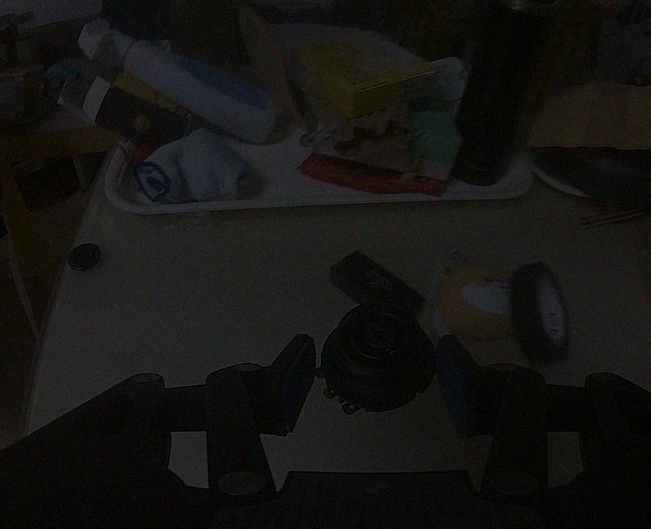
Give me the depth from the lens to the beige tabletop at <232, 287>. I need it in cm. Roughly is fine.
about 34 cm
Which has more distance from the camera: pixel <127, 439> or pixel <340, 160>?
pixel <340, 160>
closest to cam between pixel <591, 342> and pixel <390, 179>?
pixel <591, 342>
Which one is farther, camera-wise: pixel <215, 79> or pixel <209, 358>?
pixel <215, 79>
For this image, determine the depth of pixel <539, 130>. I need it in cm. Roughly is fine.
about 41 cm
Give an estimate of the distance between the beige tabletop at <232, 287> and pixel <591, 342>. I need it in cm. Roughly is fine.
about 28 cm
